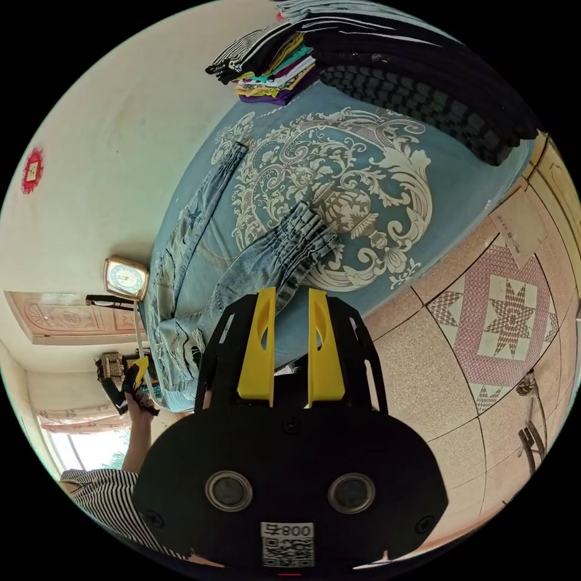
distance from camera to the point at (x=382, y=232)? Say it as you would aloud.
Answer:
One hundred fifty-one millimetres
Which one is more distant from the lens: the point at (x=212, y=292) or the point at (x=371, y=278)?
Answer:
The point at (x=212, y=292)
What's the depth to the point at (x=210, y=258)? Say it as you would aloud.
Answer:
Three hundred fifty-one millimetres
As seen in the photo, which lies farther from the camera: the point at (x=367, y=176) or the point at (x=252, y=175)?
Answer:
The point at (x=252, y=175)
Camera distance of the point at (x=433, y=367)? Say it as you would aloud.
Answer:
Four hundred forty-one millimetres
What is the distance between the point at (x=382, y=232) and the point at (x=252, y=175), measured point to point? Say it as you would aloud.
Answer:
Two hundred seventy-two millimetres
Between the point at (x=433, y=367) and the point at (x=210, y=258), how far is it? Say it as you would aloud.
Answer:
Seven hundred sixty-six millimetres
How far off is the point at (x=212, y=292) from the point at (x=367, y=176)? Say it as you would aloud.
Answer:
Three hundred forty-five millimetres
